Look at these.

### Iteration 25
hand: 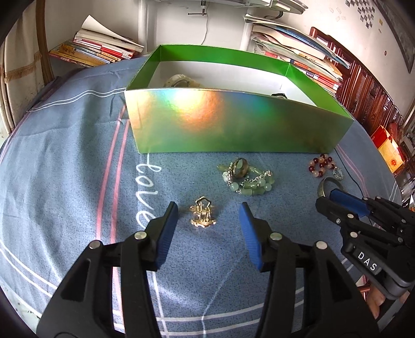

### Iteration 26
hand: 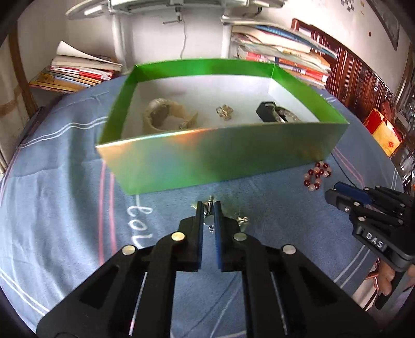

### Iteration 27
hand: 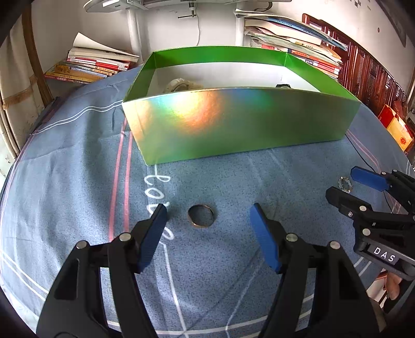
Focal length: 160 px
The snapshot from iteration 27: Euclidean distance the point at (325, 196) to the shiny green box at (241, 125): 112 millimetres
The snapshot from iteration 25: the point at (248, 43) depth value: 420 millimetres
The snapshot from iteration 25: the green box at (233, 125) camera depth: 140 millimetres
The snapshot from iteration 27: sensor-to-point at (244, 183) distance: 142 millimetres
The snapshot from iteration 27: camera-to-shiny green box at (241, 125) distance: 133 millimetres
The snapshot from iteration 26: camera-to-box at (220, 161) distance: 138 millimetres
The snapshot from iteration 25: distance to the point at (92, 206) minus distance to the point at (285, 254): 52 millimetres
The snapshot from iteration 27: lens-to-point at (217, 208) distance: 127 millimetres
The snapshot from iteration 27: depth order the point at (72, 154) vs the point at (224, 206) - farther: the point at (72, 154)
